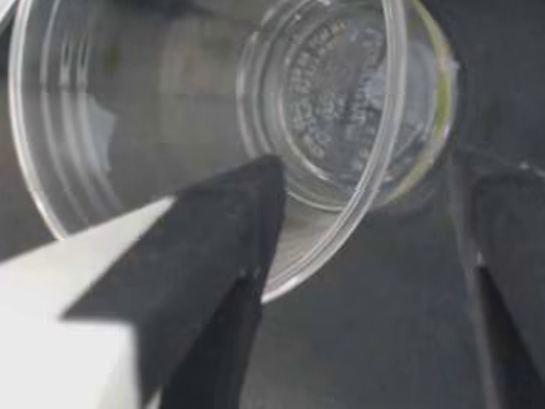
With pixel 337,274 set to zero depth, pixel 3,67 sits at 5.3 centimetres.
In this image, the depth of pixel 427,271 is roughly 23.2 centimetres.
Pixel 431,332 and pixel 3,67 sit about 15.5 centimetres from each other.
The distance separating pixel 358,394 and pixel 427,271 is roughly 3.6 centimetres.
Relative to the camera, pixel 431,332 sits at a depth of 23.1 centimetres.
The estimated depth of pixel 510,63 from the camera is 22.2 centimetres.
